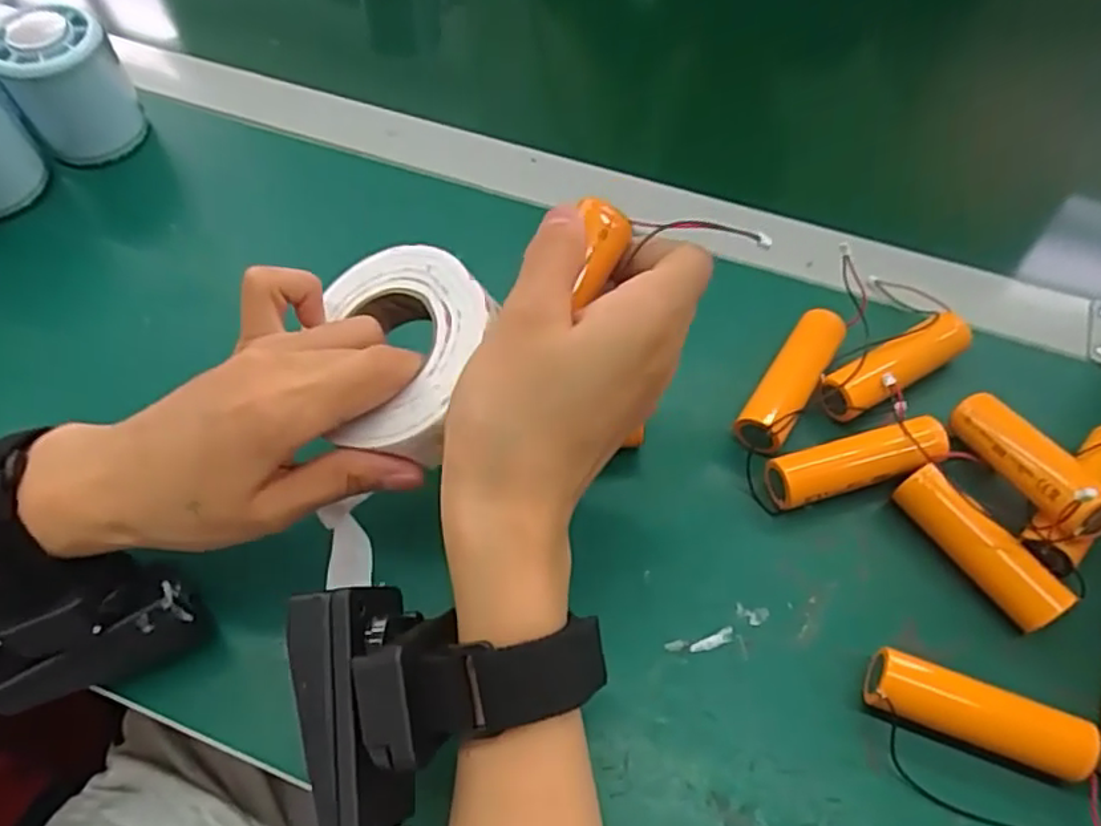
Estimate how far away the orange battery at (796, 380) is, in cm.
33.1
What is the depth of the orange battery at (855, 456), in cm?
31.2
